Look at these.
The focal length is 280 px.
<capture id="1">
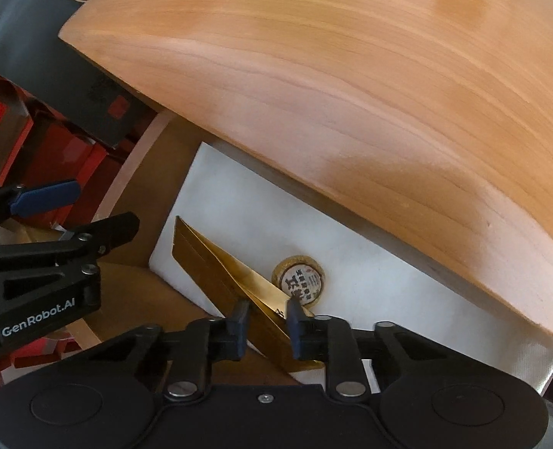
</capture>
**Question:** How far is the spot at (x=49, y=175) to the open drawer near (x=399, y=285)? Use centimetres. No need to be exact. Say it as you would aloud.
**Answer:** Thirty-six centimetres

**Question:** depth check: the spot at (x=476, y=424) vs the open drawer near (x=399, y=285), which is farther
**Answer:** The open drawer near (x=399, y=285)

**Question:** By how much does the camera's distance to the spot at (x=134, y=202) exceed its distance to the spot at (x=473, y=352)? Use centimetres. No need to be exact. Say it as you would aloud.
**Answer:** Five centimetres

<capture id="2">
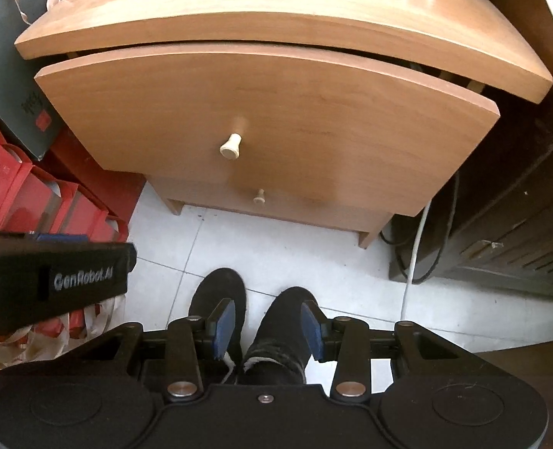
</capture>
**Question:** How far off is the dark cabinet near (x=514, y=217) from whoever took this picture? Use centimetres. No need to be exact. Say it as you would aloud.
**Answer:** Twenty-four centimetres

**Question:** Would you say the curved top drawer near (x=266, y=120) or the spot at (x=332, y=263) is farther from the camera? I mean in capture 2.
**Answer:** The spot at (x=332, y=263)

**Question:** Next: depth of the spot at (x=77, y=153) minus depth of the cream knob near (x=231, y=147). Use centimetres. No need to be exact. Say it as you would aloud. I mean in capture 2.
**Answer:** Sixteen centimetres

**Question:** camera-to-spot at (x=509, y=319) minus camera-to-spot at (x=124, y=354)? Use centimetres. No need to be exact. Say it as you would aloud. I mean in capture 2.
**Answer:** Forty-one centimetres

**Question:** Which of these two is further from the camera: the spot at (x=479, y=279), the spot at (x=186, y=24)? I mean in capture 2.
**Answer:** The spot at (x=479, y=279)

